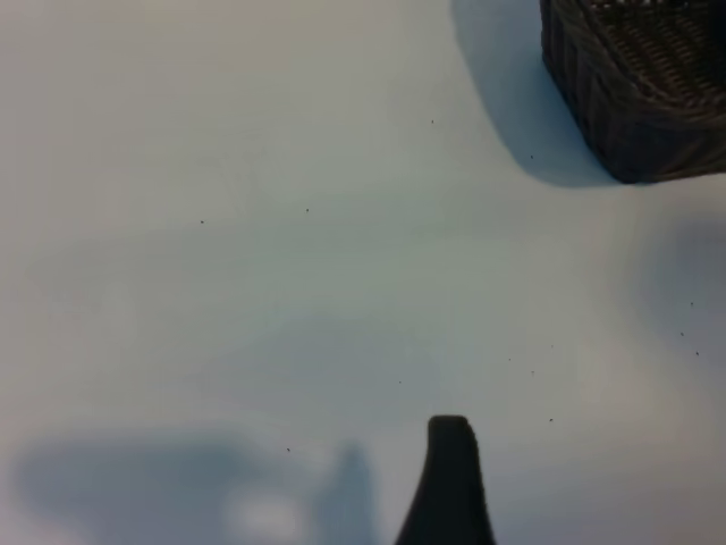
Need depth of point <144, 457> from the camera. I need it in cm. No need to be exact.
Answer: 24cm.
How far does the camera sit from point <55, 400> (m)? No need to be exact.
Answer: 0.25m.
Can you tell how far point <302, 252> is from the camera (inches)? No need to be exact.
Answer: 12in.
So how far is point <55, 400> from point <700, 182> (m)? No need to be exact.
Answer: 0.34m.
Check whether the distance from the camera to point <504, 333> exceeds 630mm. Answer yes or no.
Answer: No.
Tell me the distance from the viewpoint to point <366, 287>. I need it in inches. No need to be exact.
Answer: 11in.
